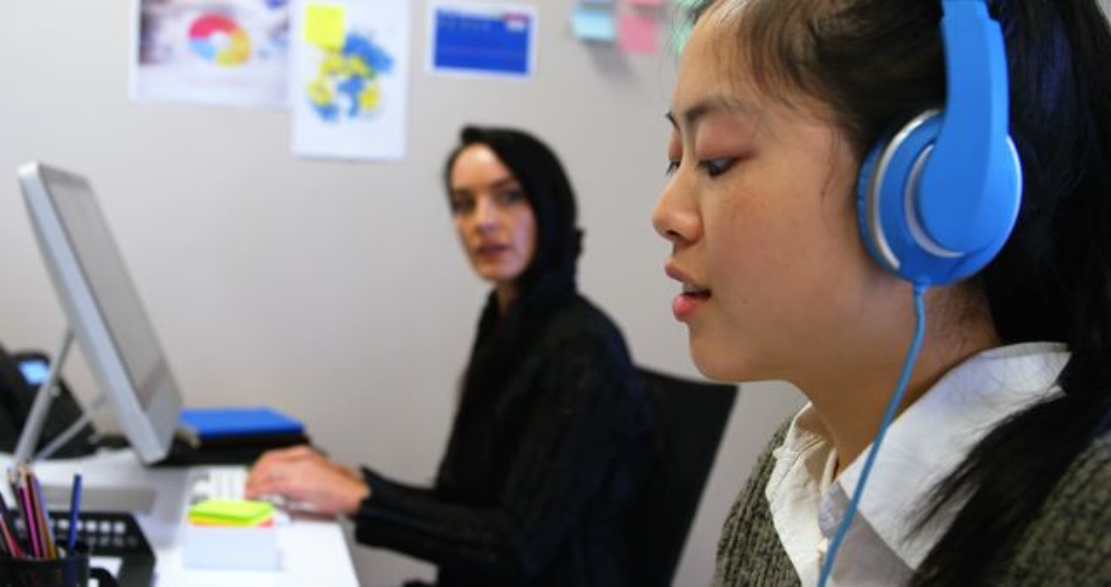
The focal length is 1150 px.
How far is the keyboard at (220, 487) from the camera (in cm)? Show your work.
Edges: (188, 486), (245, 482)
Real size ~ 8.3 cm
Size in pixels = sqrt((245 - 188)**2 + (486 - 482)**2) = 57 px
Depth = focal length * real size / size in pixels = 1150 * 8.3 / 57 = 167.5 cm
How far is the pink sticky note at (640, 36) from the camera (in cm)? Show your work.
Edges: (637, 14), (637, 54)
Real size ~ 8.2 cm
Size in pixels = 54 - 14 = 40 px
Depth = focal length * real size / size in pixels = 1150 * 8.2 / 40 = 235.8 cm
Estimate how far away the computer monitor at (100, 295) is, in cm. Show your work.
Edges: (34, 162), (164, 459)
Real size ~ 36.1 cm
Size in pixels = sqrt((164 - 34)**2 + (459 - 162)**2) = 324 px
Depth = focal length * real size / size in pixels = 1150 * 36.1 / 324 = 128.1 cm
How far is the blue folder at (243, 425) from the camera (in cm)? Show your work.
Edges: (183, 425), (300, 421)
Real size ~ 19.5 cm
Size in pixels = sqrt((300 - 183)**2 + (425 - 421)**2) = 117 px
Depth = focal length * real size / size in pixels = 1150 * 19.5 / 117 = 191.7 cm
